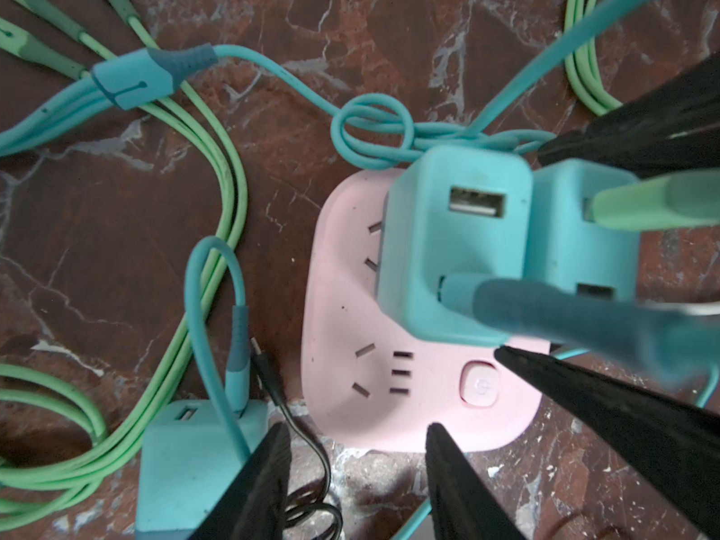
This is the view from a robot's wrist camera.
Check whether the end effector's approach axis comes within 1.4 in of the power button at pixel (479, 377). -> no
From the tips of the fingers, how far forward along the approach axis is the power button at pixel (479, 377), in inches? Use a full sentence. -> The power button at pixel (479, 377) lies ahead of the gripper tips, along the gripper axis, by 0.9 in.
